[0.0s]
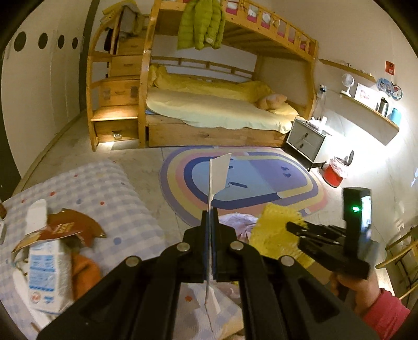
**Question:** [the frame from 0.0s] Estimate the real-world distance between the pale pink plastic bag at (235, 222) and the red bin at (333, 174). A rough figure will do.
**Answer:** 1.4 metres.

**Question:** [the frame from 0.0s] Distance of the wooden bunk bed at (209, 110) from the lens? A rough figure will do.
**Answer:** 1.2 metres.

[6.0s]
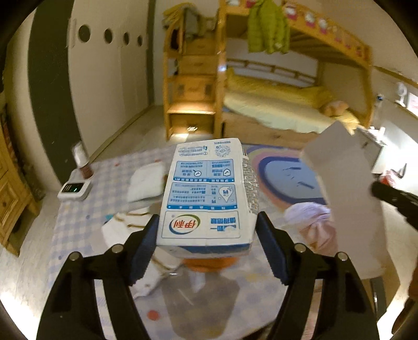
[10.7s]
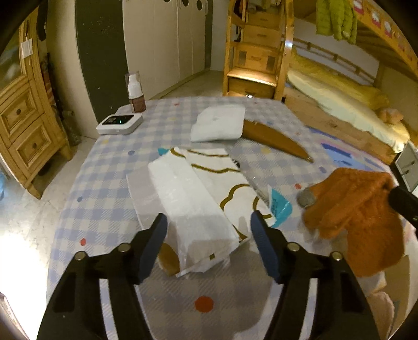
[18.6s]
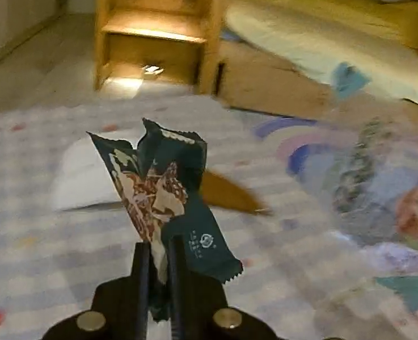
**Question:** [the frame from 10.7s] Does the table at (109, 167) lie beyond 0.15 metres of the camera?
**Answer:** Yep.

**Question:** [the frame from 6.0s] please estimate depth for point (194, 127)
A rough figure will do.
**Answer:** 1.5 metres.

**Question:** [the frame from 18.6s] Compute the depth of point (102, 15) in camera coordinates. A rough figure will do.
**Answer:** 1.2 metres.

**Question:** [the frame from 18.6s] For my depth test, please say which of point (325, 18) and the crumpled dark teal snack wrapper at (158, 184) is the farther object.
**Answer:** Point (325, 18).

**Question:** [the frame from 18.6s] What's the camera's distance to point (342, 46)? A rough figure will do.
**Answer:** 1.3 metres.

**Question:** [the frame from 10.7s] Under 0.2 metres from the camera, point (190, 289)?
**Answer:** Yep.

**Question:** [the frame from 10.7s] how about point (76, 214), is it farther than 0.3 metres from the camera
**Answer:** Nope.

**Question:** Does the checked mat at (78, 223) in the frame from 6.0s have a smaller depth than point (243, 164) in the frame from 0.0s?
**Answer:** Yep.

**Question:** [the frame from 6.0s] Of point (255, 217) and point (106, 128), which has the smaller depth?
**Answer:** Point (255, 217).

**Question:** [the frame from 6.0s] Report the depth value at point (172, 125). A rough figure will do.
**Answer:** 1.4 metres.

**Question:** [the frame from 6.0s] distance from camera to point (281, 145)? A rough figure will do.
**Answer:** 1.4 metres.

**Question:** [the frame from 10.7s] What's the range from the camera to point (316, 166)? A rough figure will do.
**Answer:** 0.2 metres.

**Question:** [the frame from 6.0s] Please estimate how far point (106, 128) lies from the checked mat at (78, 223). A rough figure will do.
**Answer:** 1.4 metres.

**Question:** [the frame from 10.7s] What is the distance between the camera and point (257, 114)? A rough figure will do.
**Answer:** 0.3 metres.

